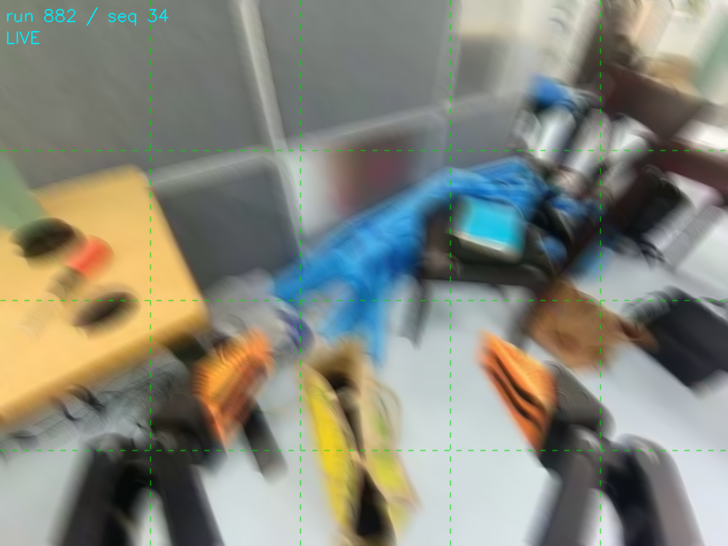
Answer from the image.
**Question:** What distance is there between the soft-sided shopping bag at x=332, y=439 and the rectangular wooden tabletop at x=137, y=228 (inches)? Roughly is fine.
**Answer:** From the soft-sided shopping bag at x=332, y=439 to the rectangular wooden tabletop at x=137, y=228 it is 26 in.

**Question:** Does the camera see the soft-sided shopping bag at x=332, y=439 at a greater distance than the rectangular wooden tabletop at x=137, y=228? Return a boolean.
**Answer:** true

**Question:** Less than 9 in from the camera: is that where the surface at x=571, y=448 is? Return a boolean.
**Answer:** true

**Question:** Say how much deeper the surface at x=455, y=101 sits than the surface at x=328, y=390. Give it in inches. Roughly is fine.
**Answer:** The depth of the surface at x=455, y=101 minus the depth of the surface at x=328, y=390 comes out to 25 in.

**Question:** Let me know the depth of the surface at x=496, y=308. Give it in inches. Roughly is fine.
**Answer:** The estimated depth of the surface at x=496, y=308 from the camera is 51 in.

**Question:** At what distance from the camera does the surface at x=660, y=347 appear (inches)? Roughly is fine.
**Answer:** The camera is separated from the surface at x=660, y=347 by 41 in.

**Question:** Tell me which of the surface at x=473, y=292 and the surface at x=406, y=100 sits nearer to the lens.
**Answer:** Of the surface at x=473, y=292 and the surface at x=406, y=100, the shallower in depth is the surface at x=406, y=100.

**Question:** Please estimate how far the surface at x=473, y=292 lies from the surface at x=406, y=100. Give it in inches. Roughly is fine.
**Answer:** The estimated distance from the surface at x=406, y=100 to the surface at x=473, y=292 is 37 in.

